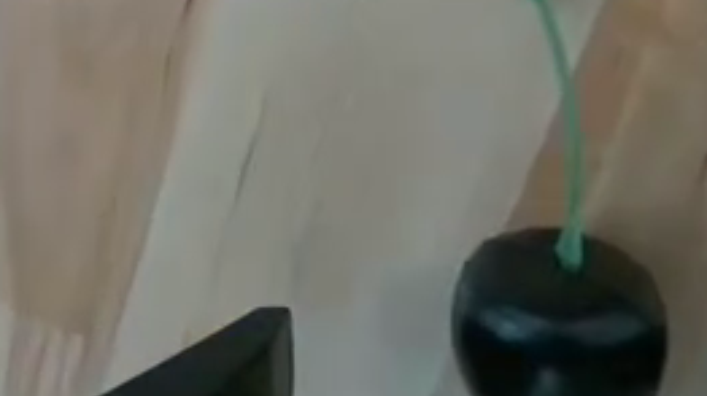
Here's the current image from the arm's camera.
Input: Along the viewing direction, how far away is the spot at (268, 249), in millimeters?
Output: 127 millimeters
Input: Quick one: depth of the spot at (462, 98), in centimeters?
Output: 11.5 centimeters
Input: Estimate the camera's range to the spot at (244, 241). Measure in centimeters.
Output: 12.8 centimeters
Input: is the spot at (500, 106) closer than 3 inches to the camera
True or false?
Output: false
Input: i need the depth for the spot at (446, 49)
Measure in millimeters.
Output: 114 millimeters
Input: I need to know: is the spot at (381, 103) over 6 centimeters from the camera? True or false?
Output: true
